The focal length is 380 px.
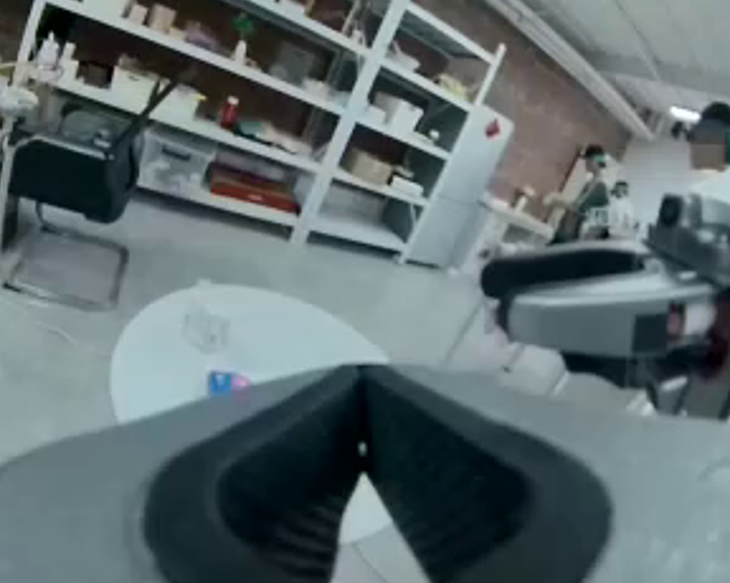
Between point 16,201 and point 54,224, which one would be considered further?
point 54,224

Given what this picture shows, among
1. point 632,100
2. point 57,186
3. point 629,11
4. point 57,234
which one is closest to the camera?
point 57,186

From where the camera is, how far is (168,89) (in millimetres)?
1172

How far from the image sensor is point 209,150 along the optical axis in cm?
234.7

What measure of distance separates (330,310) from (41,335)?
1.574 metres

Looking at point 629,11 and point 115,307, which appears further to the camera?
point 629,11

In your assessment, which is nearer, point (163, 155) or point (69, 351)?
point (69, 351)

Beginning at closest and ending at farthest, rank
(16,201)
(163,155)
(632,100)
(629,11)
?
(16,201), (163,155), (629,11), (632,100)

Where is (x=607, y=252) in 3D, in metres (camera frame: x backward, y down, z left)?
(-0.241, -0.019, -0.165)

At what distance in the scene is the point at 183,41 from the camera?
192.2 centimetres

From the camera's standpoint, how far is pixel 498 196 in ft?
15.522

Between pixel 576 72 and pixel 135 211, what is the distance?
16.783ft

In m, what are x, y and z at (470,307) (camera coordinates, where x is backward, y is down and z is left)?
(-3.510, 0.168, -0.950)

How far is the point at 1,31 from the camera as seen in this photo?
1.656 meters

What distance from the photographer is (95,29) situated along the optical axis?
1921 millimetres

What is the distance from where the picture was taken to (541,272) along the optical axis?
255 millimetres

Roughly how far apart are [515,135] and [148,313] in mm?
4708

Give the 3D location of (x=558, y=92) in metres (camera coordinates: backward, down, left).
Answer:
(-4.252, -2.459, -2.608)

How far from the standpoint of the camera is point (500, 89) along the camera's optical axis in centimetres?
380.8

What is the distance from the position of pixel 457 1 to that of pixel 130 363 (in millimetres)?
4028

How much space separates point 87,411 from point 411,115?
2.905m

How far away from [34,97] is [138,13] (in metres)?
0.825

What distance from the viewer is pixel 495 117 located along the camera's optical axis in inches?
126.91
